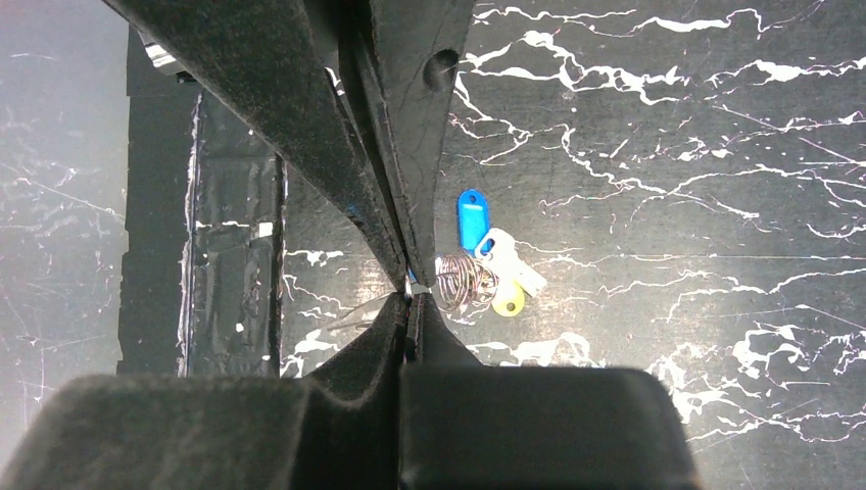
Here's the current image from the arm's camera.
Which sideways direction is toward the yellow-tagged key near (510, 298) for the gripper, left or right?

right

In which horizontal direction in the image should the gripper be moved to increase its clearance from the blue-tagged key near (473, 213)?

left

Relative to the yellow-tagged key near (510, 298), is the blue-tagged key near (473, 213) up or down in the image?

up

